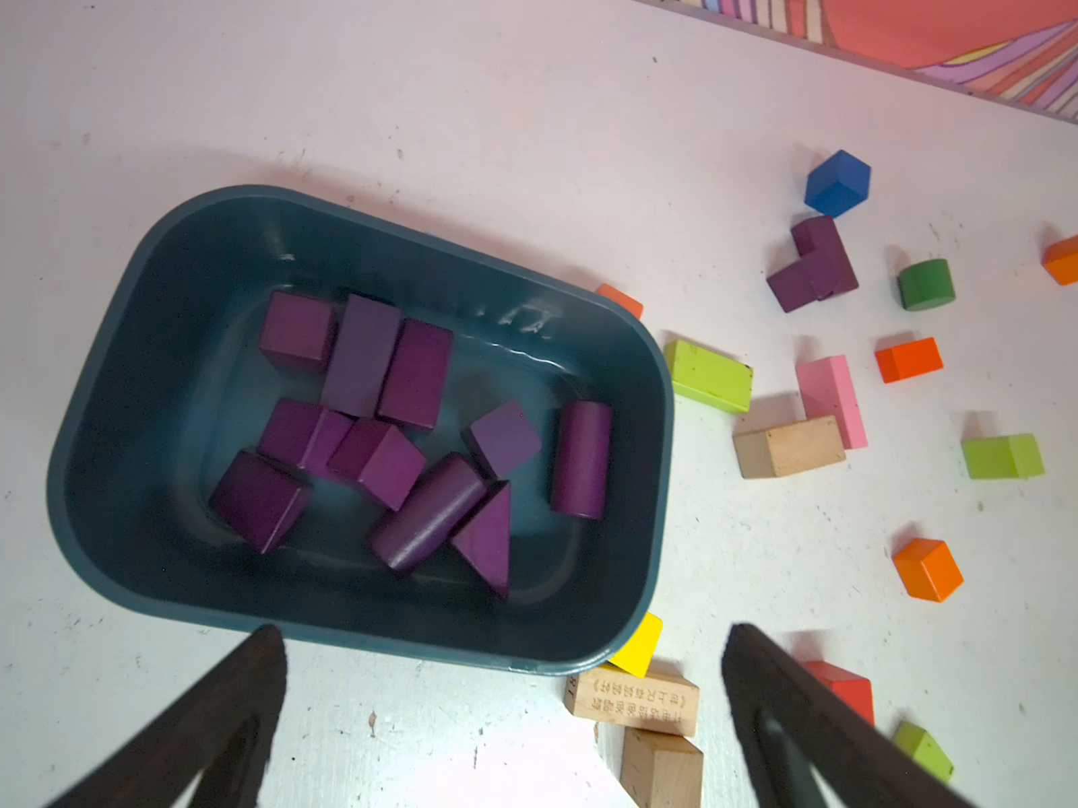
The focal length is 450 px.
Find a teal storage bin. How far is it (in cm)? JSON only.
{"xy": [180, 388], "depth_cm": 21.7}
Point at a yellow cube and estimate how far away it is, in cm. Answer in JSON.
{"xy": [643, 658], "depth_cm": 23.5}
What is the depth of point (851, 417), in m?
0.30
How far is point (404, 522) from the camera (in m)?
0.22
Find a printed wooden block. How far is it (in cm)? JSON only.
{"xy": [656, 702], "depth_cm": 24.8}
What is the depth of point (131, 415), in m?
0.19
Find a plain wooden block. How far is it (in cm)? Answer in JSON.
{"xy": [800, 447], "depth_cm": 28.7}
